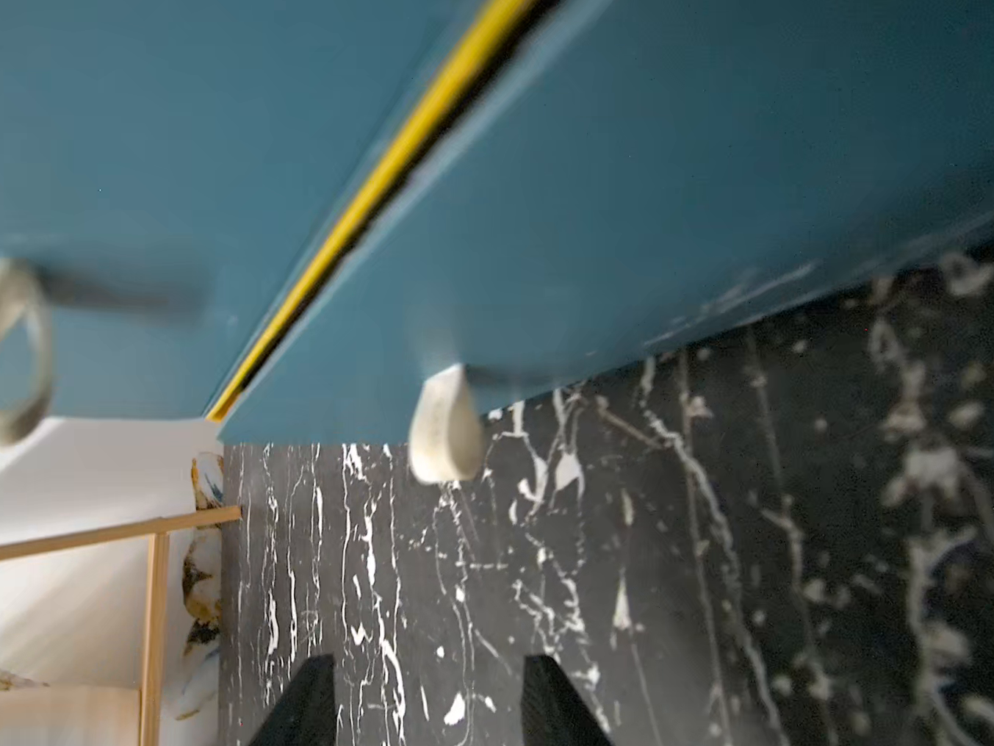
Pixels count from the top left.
Robot, how far are your fingertips from the yellow strip @ x=506, y=4?
[A] 3.8in
[B] 2.0in
A
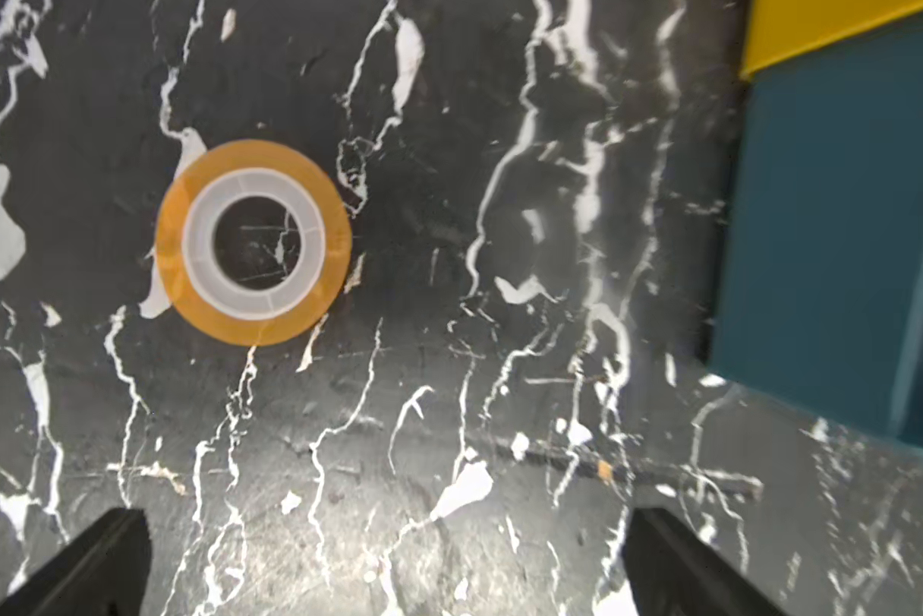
Robot, how far are your fingertips from the yellow strip @ x=243, y=155?
[A] 2.2in
[B] 4.1in
B
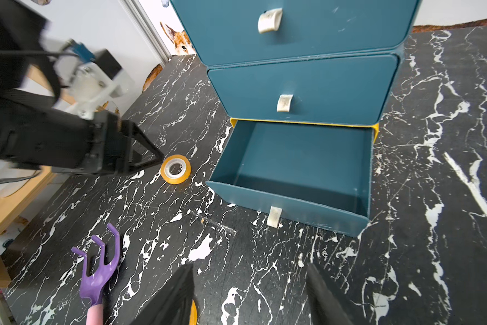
Robot, how far are your fingertips from the bottom drawer @ x=297, y=168?
[A] 3.2in
[B] 5.1in
[C] 2.0in
[D] 8.1in
D
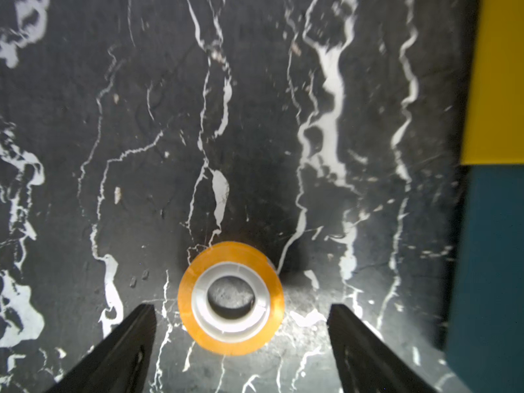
Robot, how far are your fingertips from the orange tape roll @ x=235, y=337?
[A] 0.4in
[B] 0.8in
B
